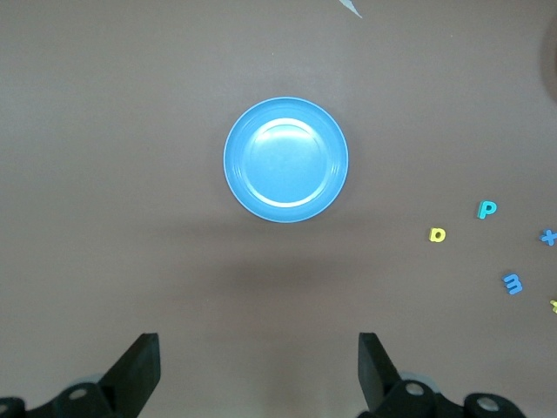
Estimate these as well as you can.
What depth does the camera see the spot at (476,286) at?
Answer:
600 millimetres
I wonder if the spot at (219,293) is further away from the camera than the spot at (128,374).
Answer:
Yes
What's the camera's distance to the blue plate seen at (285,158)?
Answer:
552 millimetres
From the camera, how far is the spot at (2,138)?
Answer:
543 millimetres
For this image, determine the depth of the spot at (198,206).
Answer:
568 millimetres
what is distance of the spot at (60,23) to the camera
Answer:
512 millimetres
